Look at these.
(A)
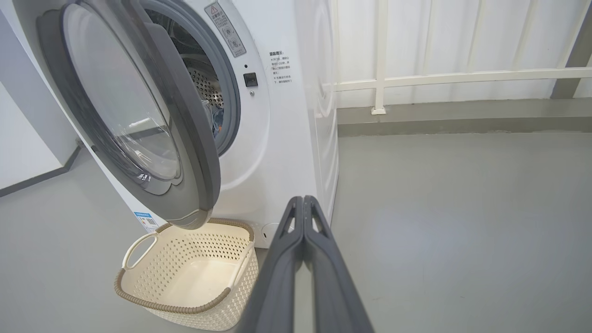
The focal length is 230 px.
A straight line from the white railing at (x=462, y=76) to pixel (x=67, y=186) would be 1.976 m long.
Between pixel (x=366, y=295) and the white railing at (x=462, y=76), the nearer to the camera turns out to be pixel (x=366, y=295).
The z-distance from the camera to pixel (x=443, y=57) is 0.972 m.
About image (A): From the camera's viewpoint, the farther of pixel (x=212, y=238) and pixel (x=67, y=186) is pixel (x=67, y=186).
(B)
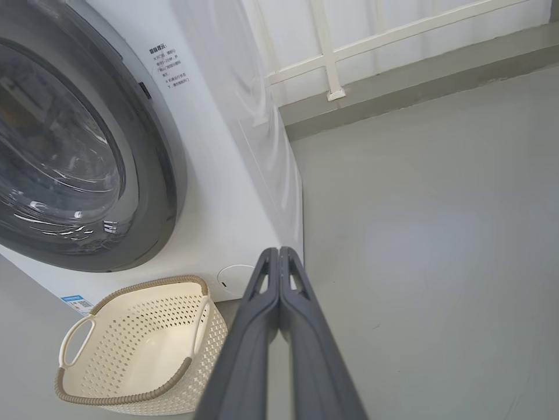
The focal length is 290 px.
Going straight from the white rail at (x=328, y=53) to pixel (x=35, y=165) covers 0.945 m.
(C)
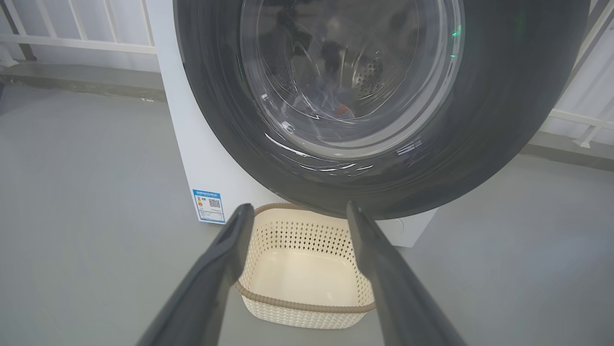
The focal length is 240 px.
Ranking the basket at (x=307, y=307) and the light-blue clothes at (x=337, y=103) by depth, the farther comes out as the light-blue clothes.
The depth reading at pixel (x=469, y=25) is 0.300 m.
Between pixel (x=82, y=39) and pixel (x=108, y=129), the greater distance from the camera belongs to pixel (x=82, y=39).
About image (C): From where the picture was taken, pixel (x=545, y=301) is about 0.549 m away.
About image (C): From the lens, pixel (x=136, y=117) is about 0.979 m away.
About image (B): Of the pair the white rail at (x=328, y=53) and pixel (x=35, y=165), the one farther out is the white rail at (x=328, y=53).
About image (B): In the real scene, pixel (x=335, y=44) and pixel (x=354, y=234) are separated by 0.755 m, point to point.
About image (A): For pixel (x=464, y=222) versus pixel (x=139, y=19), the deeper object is pixel (x=464, y=222).
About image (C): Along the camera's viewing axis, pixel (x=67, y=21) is 1.025 m out.
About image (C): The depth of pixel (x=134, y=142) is 0.844 m.
